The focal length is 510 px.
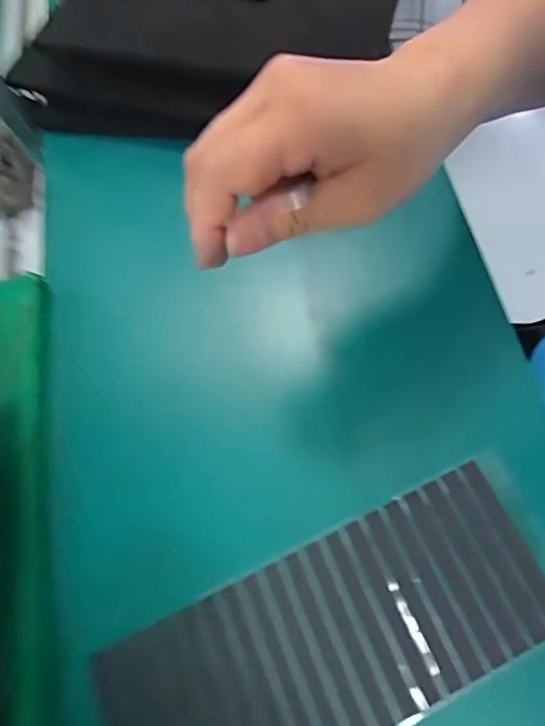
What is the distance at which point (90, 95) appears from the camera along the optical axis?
39.9 cm

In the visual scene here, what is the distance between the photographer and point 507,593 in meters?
0.251

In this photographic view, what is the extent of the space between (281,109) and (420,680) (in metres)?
0.263

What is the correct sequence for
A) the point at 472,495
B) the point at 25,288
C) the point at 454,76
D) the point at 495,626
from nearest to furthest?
the point at 454,76 < the point at 495,626 < the point at 472,495 < the point at 25,288

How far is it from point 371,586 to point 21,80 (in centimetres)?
43.2

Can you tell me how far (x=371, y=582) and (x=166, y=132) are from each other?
1.140 ft

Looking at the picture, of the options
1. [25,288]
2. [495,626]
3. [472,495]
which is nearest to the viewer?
[495,626]

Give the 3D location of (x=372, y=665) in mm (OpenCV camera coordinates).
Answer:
(53, 150, 254)

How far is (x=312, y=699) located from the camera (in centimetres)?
25.7

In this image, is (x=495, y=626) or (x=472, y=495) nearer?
(x=495, y=626)

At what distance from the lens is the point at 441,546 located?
0.267m

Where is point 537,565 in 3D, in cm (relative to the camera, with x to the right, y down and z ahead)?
(14.0, 10.6, 25.3)

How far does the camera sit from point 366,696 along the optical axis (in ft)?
0.823

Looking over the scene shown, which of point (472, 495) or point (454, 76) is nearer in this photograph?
point (454, 76)

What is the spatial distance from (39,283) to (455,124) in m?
0.275

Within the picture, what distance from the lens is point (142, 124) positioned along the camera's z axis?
40.3 cm

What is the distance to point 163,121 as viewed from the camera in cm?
39.3

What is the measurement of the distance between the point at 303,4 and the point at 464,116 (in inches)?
9.29

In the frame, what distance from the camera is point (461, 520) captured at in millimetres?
269

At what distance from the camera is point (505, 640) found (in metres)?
0.243

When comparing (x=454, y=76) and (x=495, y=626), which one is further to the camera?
(x=495, y=626)

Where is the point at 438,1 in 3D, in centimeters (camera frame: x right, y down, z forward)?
(44.2, -94.0, 125.1)

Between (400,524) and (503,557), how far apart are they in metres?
0.056
